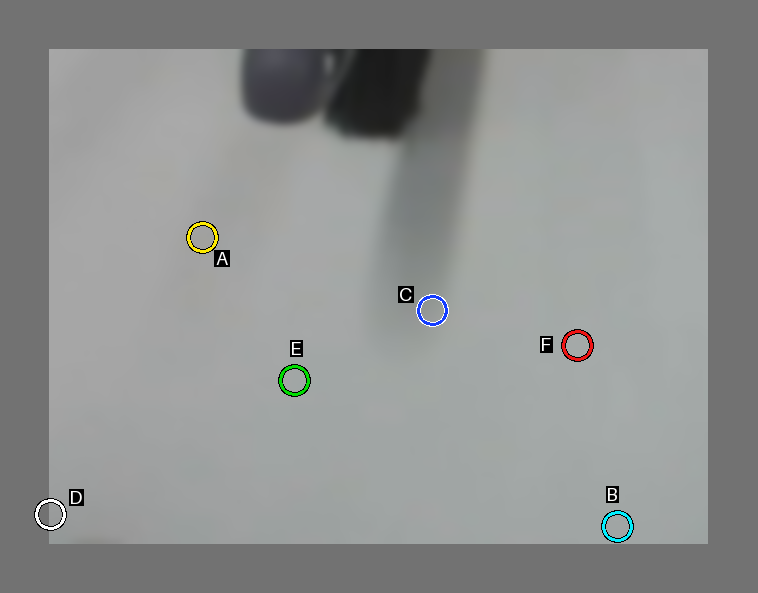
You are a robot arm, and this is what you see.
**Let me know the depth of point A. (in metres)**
about 0.486 m

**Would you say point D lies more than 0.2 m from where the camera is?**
yes

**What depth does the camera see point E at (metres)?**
about 0.436 m

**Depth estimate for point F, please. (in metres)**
about 0.447 m

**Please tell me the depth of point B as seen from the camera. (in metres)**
about 0.392 m

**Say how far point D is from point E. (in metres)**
about 0.095 m

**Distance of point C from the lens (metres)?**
about 0.459 m

